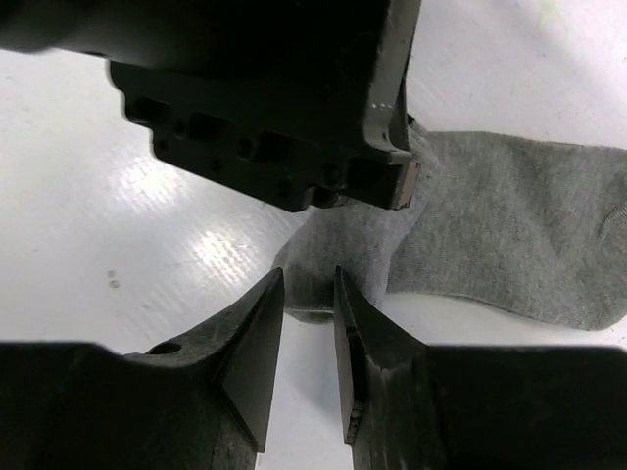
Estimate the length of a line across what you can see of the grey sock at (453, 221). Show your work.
Physical span ≈ 7.5 cm
Edge pixels: (451, 294), (456, 132)
Span in the image = √((456 - 451)² + (294 - 132)²) = 162 px
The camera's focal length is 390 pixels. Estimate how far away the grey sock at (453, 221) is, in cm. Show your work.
Depth = focal length · physical span / span in the image = 390 · 7.5 / 162 = 18.1 cm
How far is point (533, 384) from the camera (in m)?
0.032
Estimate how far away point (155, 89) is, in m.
0.084
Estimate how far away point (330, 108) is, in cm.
6.5
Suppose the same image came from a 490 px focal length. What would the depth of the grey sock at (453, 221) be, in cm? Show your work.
Depth = focal length · physical span / span in the image = 490 · 7.5 / 162 = 22.7 cm
